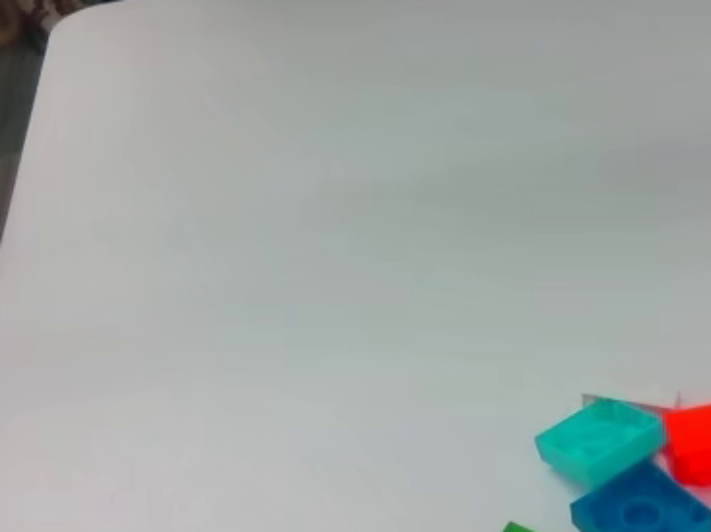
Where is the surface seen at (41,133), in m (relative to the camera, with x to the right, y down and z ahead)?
(-0.163, -0.069, 0.627)

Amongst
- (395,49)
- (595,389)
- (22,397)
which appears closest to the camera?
(595,389)

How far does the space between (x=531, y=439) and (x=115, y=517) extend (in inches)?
5.77

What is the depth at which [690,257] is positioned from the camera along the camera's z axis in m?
0.464

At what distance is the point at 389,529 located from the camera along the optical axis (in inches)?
15.27

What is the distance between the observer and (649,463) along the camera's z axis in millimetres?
374

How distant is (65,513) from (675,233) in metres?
0.259

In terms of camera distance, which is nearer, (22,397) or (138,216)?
(22,397)

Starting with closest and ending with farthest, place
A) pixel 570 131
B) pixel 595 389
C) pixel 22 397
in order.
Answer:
pixel 595 389 < pixel 22 397 < pixel 570 131

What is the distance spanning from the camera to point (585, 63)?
0.591 metres

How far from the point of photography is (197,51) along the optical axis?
670mm

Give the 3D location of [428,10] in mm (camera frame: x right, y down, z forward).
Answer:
(41, -143, 662)

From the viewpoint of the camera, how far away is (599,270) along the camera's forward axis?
0.467 metres

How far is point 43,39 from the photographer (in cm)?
245.9

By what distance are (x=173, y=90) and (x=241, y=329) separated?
0.208 m

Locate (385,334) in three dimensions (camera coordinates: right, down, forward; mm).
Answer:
(12, 27, 462)

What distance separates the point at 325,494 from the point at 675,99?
268 mm

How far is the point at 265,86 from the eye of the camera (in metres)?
0.628

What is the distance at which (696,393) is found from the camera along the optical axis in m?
0.409

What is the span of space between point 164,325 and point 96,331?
29mm

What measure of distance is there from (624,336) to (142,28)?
38.6 centimetres

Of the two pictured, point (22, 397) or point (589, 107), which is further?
point (589, 107)

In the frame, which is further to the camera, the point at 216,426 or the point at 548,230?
the point at 548,230
